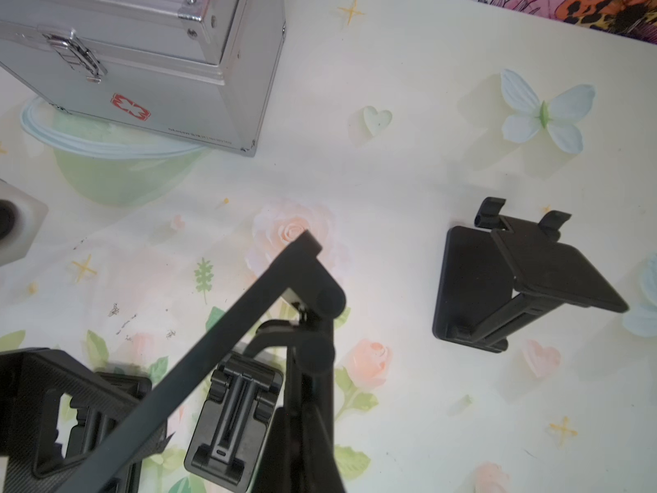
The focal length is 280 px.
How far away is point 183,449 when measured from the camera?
265mm

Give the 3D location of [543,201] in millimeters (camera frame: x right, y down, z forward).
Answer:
(237, -46, 344)

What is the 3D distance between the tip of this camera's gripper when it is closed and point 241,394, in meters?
0.202

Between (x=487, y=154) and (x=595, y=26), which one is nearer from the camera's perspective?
(x=487, y=154)

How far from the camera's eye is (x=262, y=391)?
26.5 cm

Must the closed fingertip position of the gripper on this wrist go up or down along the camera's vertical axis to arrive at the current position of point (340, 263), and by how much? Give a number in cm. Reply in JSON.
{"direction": "up", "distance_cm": 3.6}

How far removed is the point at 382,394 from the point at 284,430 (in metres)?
0.251

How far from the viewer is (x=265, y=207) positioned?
0.309 meters

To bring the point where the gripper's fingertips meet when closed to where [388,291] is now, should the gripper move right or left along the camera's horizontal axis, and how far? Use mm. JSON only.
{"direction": "right", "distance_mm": 74}

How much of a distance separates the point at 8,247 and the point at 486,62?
45.8cm

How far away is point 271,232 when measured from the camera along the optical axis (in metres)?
0.306

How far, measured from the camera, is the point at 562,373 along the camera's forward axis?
0.315 meters

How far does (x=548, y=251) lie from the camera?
0.784 feet

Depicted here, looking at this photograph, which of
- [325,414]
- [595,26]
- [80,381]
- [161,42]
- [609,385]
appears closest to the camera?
[325,414]

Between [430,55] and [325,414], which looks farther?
[430,55]

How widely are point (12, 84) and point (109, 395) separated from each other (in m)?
0.421

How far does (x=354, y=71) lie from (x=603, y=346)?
15.33 inches

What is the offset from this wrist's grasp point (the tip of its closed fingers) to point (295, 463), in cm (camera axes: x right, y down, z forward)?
(0.3, -0.3, -2.5)

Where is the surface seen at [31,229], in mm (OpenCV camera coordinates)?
(-121, -7, 98)

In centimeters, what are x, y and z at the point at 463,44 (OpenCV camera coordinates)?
(15.8, -22.6, 36.4)

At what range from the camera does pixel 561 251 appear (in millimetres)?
243

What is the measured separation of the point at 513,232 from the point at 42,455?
33.2 centimetres

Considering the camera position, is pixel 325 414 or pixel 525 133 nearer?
pixel 325 414

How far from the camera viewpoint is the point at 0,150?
287mm

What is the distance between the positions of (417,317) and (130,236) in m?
0.331

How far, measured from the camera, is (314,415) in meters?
0.080

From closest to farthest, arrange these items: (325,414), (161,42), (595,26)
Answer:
(325,414) < (161,42) < (595,26)
